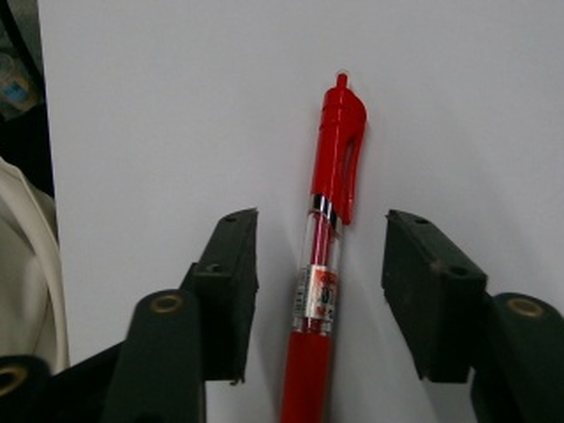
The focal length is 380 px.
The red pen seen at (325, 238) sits 118 mm from the camera.
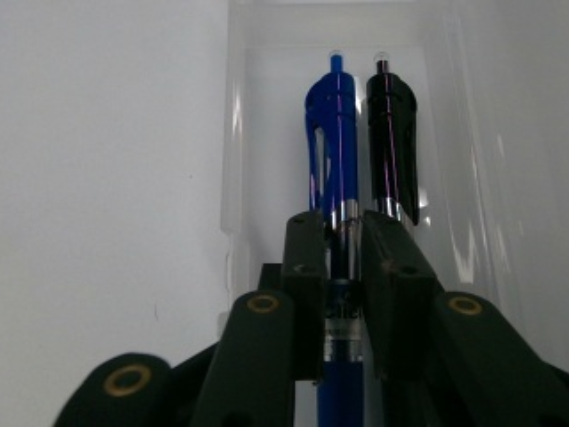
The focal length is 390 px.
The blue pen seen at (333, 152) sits 99 mm from the camera.
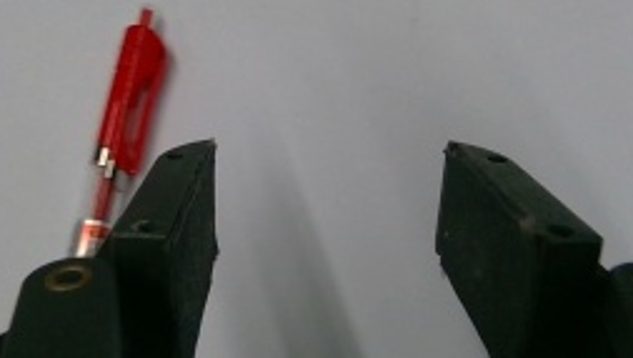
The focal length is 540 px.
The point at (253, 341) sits 150 mm from the camera.
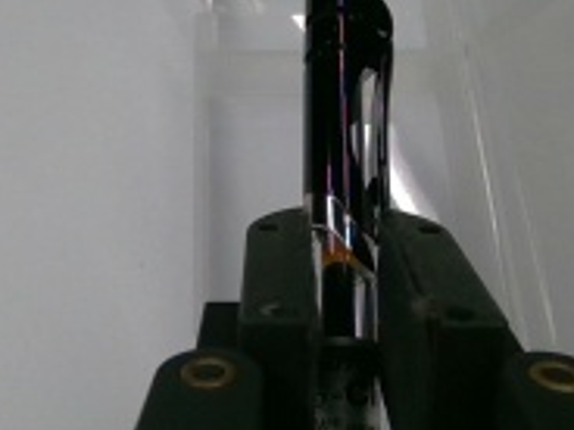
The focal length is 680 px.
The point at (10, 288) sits 167 mm from the camera.
